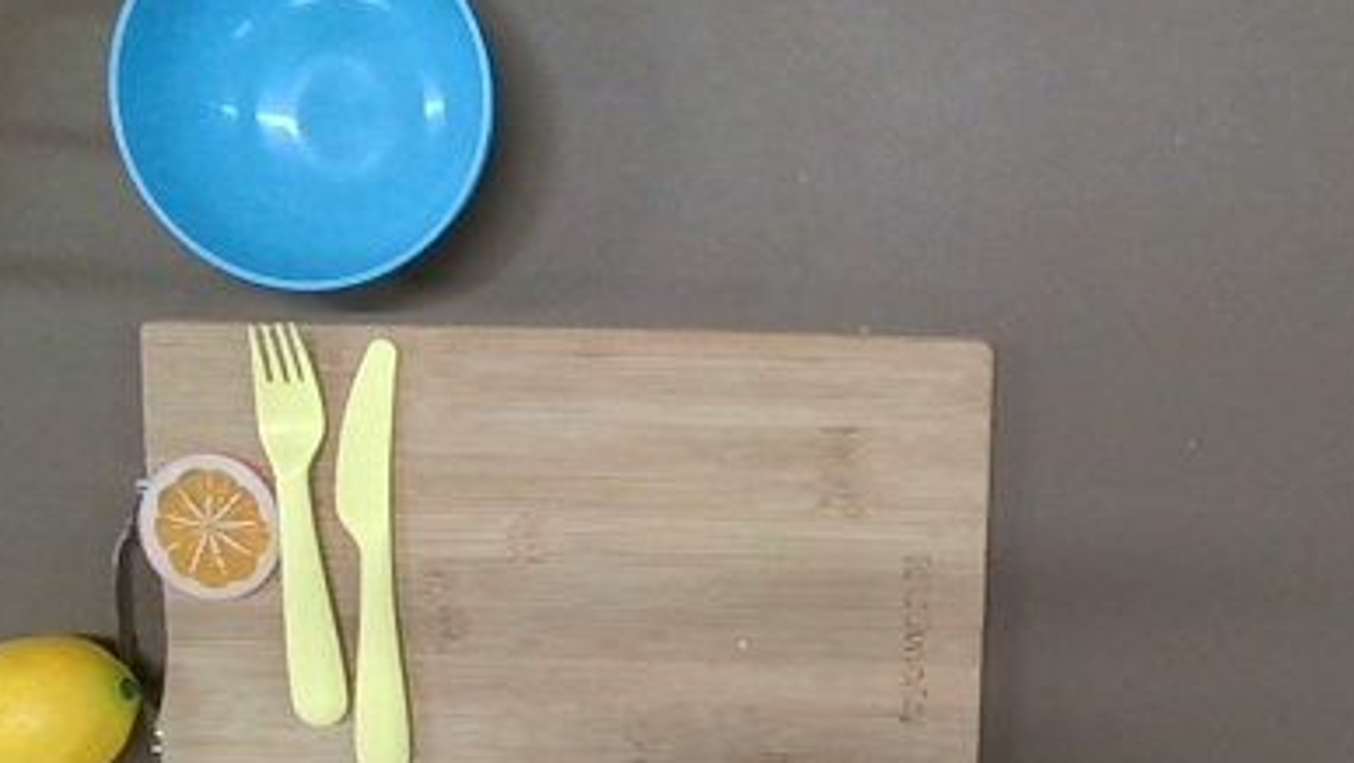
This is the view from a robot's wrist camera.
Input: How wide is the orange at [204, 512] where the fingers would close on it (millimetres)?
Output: 53 millimetres.
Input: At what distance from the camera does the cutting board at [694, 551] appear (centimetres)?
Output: 52.8 centimetres.
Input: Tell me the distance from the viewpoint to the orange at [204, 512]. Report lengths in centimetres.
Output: 52.7 centimetres.
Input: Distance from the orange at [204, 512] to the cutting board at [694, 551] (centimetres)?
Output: 19.2 centimetres.
